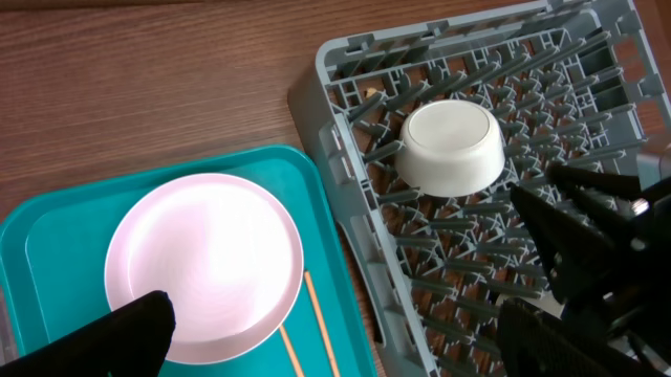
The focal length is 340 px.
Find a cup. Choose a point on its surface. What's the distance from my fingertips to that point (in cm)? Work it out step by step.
Where the fingertips would meet: pixel (333, 309), depth ≈ 9.5 cm
Cup: pixel (451, 158), depth ≈ 34.6 cm
Ahead = object depth − fingertip depth = 34.6 − 9.5 = 25.1 cm
Right of the fingertips ≈ 11.8 cm
Down from the fingertips ≈ -6.5 cm
Total distance = √(ahead² + right² + down²) = √(25.1² + 11.8² + (-6.5)²) = 28.5 cm
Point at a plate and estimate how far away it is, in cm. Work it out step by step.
Position in the image: (206, 246)
Edge pixels: (138, 203), (276, 328)
Span in the image = √((276 − 138)² + (328 − 203)²) = 186 px
Physical span ≈ 18.5 cm
Depth = focal length × physical span / span in the image = 340 × 18.5 / 186 = 33.8 cm
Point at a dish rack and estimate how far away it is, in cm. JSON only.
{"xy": [525, 59], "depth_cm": 47.4}
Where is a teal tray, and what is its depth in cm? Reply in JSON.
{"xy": [61, 225], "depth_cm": 31.7}
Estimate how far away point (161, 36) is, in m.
0.368
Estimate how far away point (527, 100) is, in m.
0.493
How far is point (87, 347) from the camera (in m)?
0.064
